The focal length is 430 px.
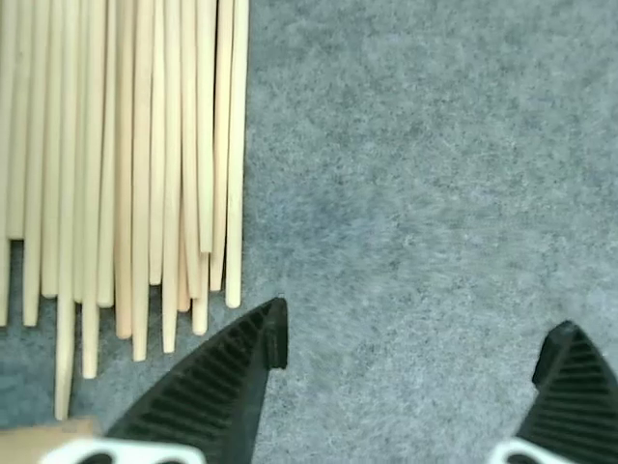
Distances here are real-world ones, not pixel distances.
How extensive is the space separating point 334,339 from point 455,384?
0.174ft

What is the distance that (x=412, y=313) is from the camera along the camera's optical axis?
176mm

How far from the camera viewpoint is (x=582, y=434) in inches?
3.19

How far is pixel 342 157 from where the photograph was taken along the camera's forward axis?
17.2cm

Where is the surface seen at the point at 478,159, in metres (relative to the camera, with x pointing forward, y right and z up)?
(0.177, 0.064, 0.030)

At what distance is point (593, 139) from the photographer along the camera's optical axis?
182mm

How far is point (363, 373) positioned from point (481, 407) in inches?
2.01

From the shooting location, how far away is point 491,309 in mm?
179

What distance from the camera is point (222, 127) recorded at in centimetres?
16.5

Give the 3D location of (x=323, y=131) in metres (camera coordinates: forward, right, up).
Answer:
(0.172, 0.001, 0.040)

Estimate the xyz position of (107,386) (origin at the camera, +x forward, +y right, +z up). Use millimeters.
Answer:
(166, -81, -58)

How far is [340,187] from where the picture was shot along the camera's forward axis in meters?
0.173

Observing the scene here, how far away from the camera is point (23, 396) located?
16.3 cm

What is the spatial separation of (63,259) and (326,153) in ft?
0.345

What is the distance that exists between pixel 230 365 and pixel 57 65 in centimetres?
13.1

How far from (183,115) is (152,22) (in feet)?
0.116

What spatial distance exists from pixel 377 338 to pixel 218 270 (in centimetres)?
6.8

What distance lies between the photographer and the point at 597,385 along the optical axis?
9.1 cm
